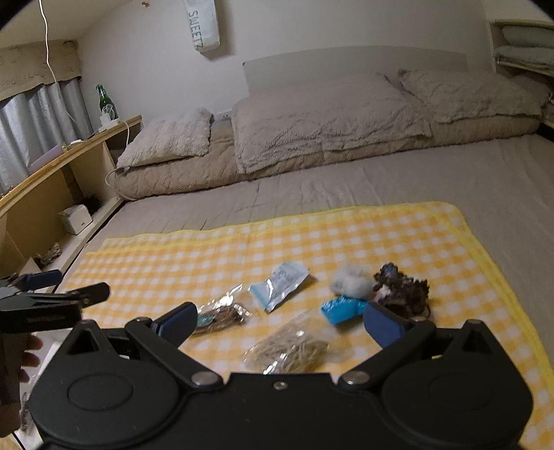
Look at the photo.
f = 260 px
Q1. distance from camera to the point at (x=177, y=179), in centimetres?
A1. 80.8

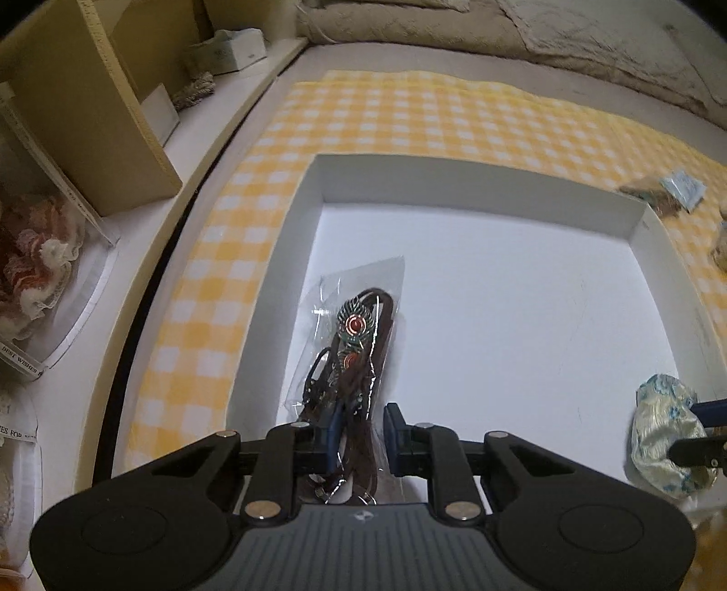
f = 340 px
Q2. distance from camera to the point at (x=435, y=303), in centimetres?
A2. 21.5

